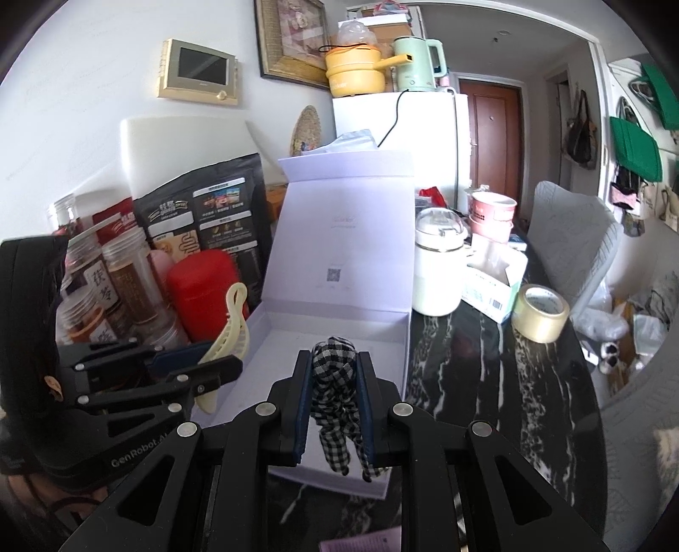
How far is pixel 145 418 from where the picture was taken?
88 mm

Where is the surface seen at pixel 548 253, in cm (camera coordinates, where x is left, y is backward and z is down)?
(-58.4, -52.8, -9.9)

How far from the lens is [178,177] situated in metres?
0.335

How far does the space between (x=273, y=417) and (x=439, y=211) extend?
370 millimetres

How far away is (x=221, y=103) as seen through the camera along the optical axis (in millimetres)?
464

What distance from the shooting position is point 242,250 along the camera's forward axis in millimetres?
394

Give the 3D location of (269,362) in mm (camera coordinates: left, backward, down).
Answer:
(93, -356, 104)

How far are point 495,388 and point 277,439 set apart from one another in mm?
314

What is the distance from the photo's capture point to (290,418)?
0.073 meters

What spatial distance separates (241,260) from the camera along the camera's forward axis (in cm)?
39.7

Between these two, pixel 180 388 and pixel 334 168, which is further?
pixel 334 168

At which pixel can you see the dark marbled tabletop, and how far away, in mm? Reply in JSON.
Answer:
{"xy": [488, 361], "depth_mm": 312}

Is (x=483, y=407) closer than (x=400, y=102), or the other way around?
(x=483, y=407)

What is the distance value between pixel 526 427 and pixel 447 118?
0.931 meters

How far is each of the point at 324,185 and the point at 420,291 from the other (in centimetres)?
23.8

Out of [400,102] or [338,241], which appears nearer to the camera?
[338,241]

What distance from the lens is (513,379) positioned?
0.904ft

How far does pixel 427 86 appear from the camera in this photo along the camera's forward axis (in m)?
0.682
